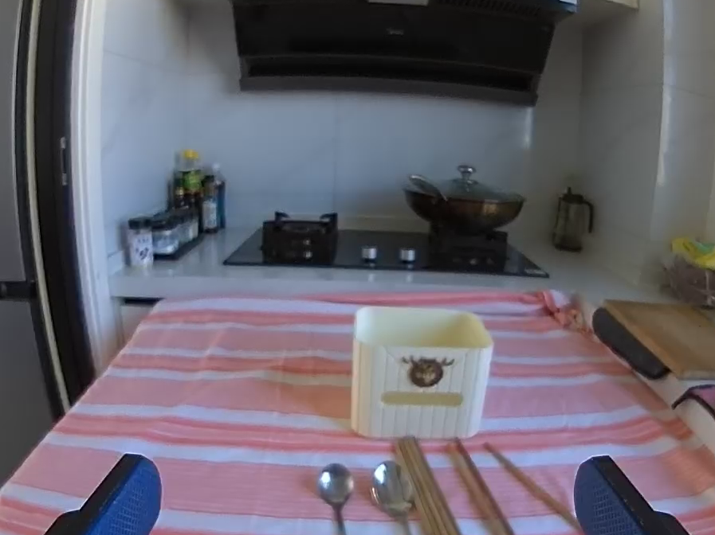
(1) Which side, right or left, should the arm veer to deliberately nudge the wooden cutting board seen at column 677, row 333? Return JSON.
Solution: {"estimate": "right"}
(2) To get rid of the part of the wooden cutting board seen at column 677, row 333 with a single half-width crop, which side should I cut away, right or left? Return JSON.
Solution: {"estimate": "right"}
